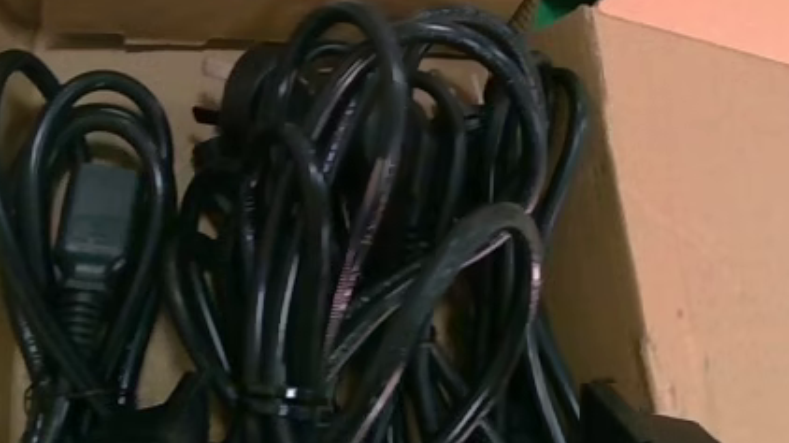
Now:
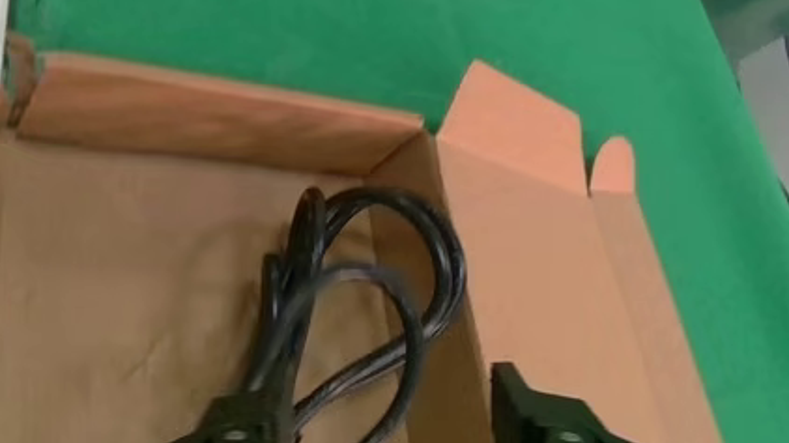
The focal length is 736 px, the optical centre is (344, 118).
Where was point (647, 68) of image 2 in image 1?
out of view
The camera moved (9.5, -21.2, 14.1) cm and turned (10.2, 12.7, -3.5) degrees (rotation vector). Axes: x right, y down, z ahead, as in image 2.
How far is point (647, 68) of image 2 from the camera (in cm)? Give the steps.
Match in image 1: out of view, so can't triangulate
Depth ≈ 59.0 cm
